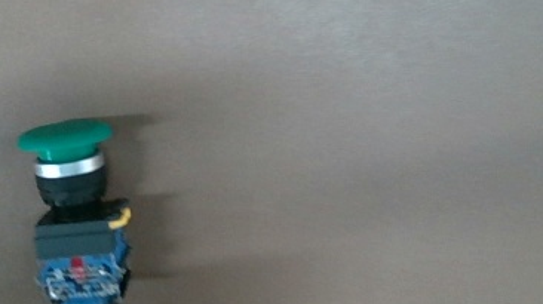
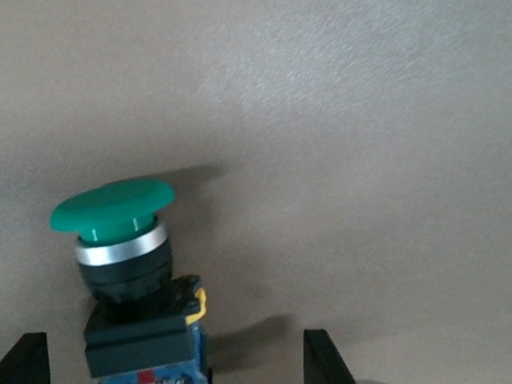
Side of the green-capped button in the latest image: left.
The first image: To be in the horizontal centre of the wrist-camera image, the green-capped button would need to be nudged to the right.
